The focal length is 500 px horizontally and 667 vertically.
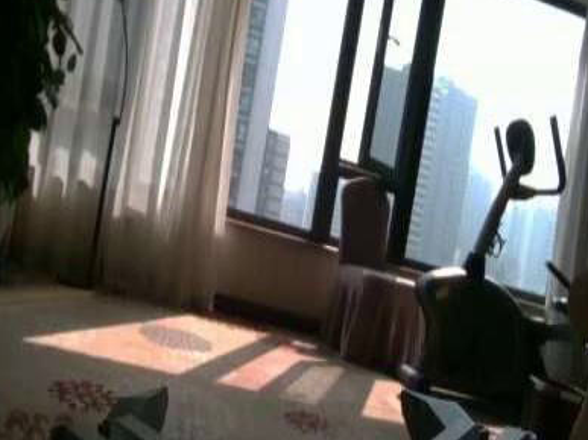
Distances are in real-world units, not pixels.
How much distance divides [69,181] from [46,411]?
1949 millimetres

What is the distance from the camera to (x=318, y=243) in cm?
352.6

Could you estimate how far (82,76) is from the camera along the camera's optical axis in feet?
9.989

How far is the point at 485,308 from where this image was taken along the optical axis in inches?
112.10

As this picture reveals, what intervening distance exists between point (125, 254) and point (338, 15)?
1978 mm

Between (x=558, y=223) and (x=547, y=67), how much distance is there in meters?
0.917

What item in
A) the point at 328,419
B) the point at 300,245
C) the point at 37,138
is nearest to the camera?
the point at 328,419

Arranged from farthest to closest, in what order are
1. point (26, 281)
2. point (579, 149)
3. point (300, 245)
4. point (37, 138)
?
point (579, 149)
point (300, 245)
point (37, 138)
point (26, 281)

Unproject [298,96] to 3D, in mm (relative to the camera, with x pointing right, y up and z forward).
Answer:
(22, 668, 3598)

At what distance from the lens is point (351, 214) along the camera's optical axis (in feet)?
11.321

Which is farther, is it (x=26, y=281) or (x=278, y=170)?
(x=278, y=170)

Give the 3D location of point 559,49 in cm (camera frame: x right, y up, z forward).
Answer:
(205.8, 99.5, 400.7)

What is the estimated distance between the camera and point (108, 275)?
3.064 meters

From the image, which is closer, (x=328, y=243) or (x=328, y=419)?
(x=328, y=419)

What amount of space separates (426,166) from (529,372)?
4.533 ft

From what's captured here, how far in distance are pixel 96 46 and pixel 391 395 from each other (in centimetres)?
236.1

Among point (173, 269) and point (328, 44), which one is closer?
point (173, 269)

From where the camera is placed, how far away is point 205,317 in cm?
301.1

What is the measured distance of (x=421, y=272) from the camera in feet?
12.211

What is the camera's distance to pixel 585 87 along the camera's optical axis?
12.772 feet

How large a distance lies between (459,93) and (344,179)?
41.00 inches

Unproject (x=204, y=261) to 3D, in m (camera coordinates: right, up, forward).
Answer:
(-0.597, -0.207, 3.205)

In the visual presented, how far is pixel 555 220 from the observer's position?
3945 millimetres
